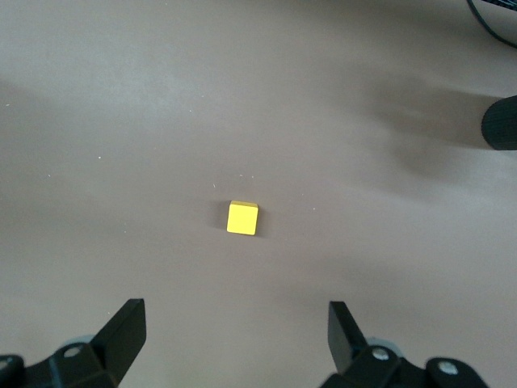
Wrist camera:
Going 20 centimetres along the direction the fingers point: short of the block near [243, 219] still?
yep
